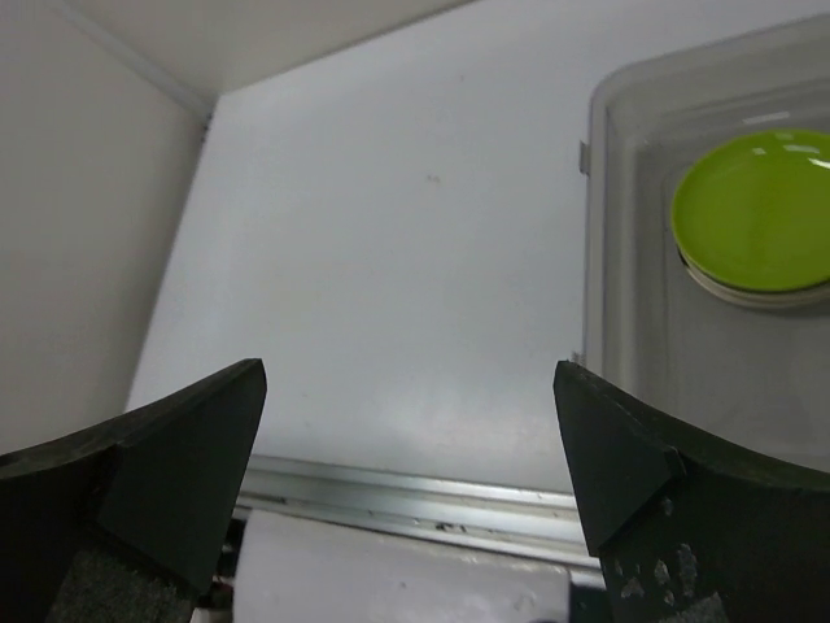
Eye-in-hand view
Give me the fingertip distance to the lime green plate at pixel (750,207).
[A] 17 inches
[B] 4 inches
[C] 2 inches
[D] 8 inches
[A] 17 inches
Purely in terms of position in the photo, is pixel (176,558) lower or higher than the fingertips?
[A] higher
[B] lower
[B] lower
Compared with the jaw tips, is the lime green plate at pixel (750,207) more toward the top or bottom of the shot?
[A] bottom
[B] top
[B] top
